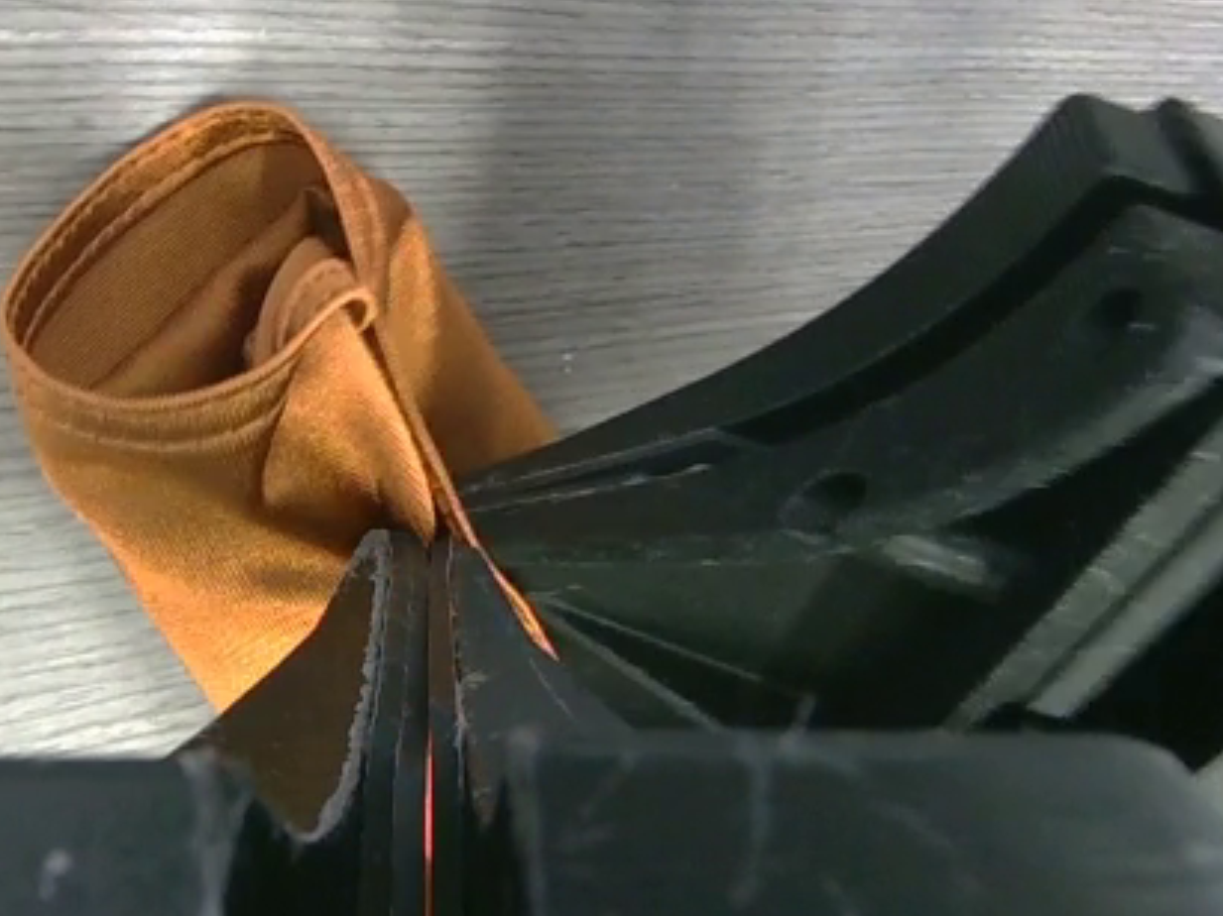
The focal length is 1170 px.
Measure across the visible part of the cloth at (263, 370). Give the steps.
Physical size: about 6.1 cm
Edges: (68, 503), (433, 256)
Size in the image = sqrt((433 - 68)^2 + (503 - 256)^2) = 441 px
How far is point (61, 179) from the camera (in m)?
0.156
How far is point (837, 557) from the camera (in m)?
0.135
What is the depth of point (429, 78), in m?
0.176
